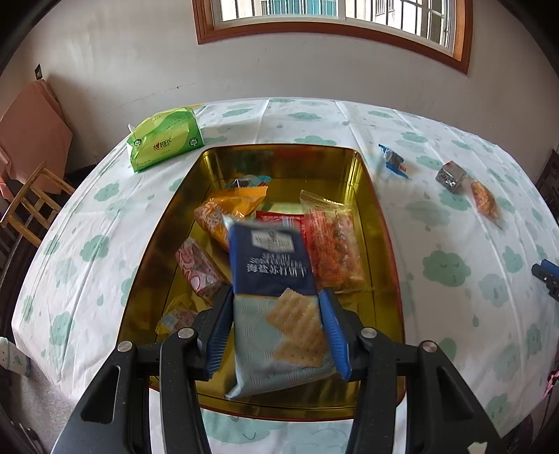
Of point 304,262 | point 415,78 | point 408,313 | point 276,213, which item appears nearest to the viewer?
point 304,262

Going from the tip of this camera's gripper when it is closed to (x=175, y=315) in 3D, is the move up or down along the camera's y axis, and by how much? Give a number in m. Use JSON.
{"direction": "down", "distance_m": 0.021}

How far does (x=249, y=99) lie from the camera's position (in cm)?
48.8

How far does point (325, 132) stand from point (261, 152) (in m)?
0.18

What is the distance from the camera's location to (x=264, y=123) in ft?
1.22

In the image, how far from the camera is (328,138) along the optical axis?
0.33 m

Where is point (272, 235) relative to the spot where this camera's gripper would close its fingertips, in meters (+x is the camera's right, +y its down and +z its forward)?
(-0.004, -0.036, 0.007)

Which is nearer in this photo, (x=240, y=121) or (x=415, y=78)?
(x=240, y=121)

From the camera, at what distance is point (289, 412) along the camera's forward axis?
112 mm

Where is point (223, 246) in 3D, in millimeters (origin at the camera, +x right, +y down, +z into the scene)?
(-45, 7, 174)

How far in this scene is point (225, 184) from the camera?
0.840 feet

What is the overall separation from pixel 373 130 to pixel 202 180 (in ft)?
1.10

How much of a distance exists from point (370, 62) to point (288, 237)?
1202 mm

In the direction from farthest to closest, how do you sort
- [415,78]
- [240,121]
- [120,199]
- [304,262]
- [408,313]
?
[415,78] > [240,121] > [120,199] > [408,313] > [304,262]

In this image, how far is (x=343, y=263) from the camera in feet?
0.52

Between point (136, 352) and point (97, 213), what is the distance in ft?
1.02

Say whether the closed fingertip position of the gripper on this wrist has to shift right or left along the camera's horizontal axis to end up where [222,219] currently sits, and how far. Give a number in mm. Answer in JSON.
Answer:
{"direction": "left", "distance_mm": 47}

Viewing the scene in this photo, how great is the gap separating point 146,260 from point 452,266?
28.9 centimetres

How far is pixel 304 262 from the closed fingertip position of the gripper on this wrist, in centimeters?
2.5

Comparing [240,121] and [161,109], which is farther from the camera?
[161,109]

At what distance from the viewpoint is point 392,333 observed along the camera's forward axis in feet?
0.36

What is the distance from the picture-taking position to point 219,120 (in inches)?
15.84

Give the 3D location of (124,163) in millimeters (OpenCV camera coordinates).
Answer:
(-315, -152, 338)

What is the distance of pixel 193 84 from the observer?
0.96m

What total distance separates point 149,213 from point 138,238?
1.58 inches

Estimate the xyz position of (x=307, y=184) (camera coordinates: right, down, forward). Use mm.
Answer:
(35, -63, 249)

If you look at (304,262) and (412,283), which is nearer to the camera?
(304,262)
